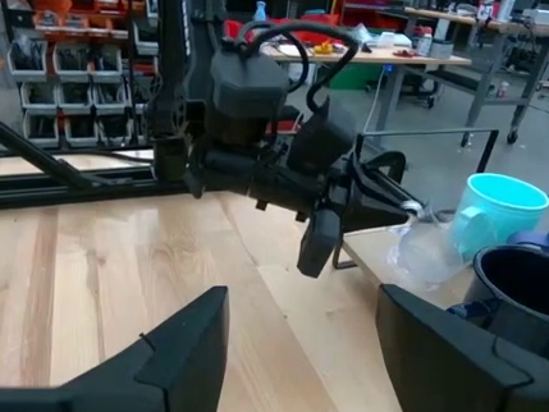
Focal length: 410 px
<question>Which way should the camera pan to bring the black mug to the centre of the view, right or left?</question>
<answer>right</answer>
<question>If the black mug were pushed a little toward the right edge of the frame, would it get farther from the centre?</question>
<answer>yes</answer>
